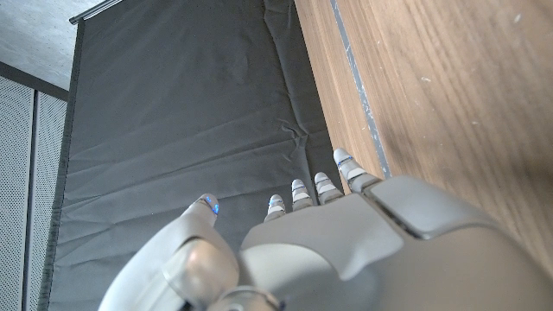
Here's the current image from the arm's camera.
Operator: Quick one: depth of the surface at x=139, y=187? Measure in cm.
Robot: 55.5 cm or so.
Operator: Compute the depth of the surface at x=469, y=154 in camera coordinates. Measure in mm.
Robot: Maybe 111 mm.
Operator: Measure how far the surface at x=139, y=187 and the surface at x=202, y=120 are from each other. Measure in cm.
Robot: Straight line: 25.4 cm.
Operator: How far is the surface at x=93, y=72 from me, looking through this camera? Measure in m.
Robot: Roughly 0.715 m.
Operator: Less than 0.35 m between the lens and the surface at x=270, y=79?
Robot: no
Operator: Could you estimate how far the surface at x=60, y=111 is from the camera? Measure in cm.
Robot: Looks like 119.8 cm.
